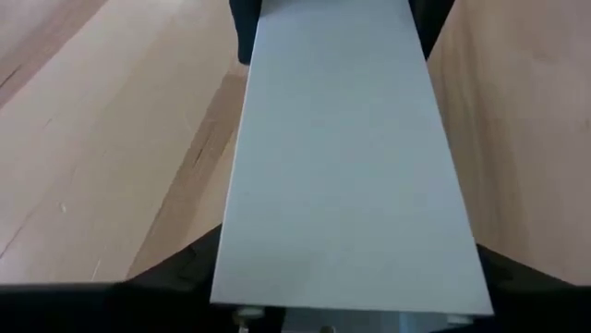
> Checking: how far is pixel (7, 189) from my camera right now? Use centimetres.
About 14.3 centimetres
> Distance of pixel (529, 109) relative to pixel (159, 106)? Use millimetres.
About 213 millimetres
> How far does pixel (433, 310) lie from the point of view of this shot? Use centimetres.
About 5.8 centimetres
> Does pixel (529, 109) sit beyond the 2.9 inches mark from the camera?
Yes
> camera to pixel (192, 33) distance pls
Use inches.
About 7.7 inches
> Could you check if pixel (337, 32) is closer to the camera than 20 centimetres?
Yes
